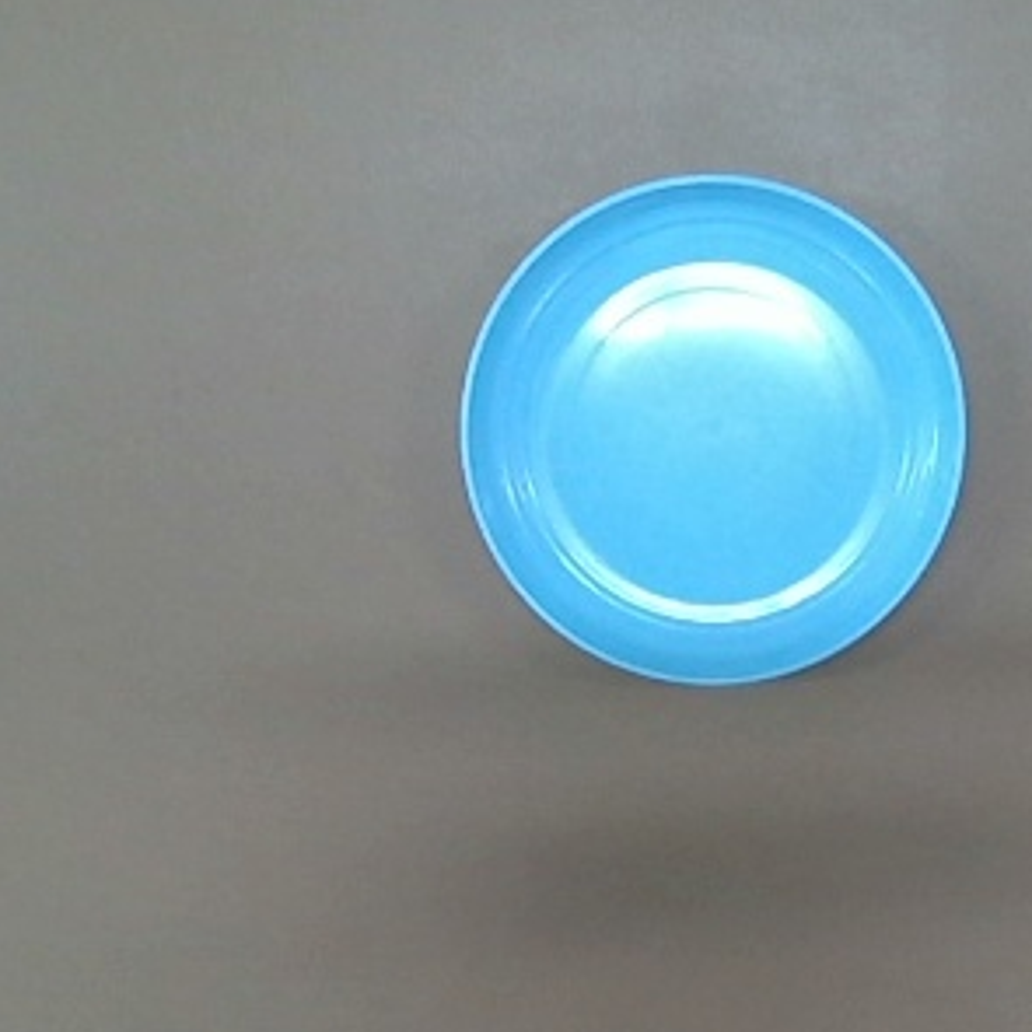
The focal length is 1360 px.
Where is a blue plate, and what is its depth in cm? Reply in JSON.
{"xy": [715, 418], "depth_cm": 54.4}
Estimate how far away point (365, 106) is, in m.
0.532
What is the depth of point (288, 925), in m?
0.613
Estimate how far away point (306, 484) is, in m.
0.567
